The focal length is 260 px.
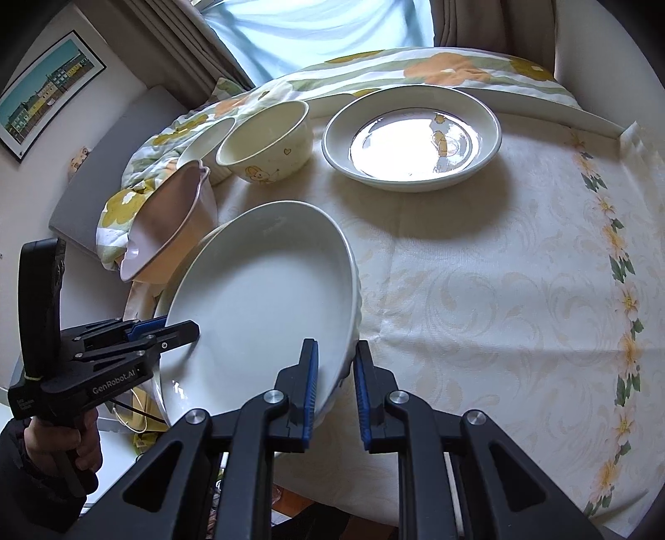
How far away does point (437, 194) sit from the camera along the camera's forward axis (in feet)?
0.60

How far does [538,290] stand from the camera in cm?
12.8

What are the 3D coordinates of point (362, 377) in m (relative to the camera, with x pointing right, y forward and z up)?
(0.011, 0.090, -0.035)

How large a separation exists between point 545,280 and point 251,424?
0.608 ft

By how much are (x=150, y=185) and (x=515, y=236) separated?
1084mm

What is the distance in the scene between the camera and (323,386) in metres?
0.11

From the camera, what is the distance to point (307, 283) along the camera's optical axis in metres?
0.15

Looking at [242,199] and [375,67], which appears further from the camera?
[375,67]

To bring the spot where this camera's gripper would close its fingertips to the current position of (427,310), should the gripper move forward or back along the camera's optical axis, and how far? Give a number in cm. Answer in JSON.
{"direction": "forward", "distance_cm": 2.4}

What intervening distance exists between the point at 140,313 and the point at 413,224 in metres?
0.34

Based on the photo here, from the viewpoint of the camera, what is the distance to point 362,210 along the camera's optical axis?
202 millimetres

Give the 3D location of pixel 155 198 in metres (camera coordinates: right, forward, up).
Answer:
(-0.242, 0.276, 0.115)

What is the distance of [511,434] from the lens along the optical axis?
3.98 inches

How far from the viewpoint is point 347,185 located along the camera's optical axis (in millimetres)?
220

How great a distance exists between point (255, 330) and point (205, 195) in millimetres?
159

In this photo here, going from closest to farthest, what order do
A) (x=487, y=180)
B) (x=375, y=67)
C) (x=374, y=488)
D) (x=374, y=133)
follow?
(x=374, y=488), (x=487, y=180), (x=374, y=133), (x=375, y=67)

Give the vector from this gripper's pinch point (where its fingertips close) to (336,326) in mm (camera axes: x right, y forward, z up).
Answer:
(1, 2, 14)

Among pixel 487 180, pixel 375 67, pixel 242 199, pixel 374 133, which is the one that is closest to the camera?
pixel 487 180

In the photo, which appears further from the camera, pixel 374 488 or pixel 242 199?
pixel 242 199

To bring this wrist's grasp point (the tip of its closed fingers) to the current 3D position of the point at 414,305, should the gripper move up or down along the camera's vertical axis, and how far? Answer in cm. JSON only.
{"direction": "up", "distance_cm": 2.1}

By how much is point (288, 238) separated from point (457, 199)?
133 mm

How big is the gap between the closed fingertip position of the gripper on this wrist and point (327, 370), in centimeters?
1.1

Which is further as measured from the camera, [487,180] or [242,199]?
[242,199]

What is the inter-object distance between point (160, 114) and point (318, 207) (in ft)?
5.04

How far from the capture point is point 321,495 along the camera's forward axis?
0.404 feet

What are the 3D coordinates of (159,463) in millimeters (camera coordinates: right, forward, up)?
(-48, 45, -51)

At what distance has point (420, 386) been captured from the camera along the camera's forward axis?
0.444ft
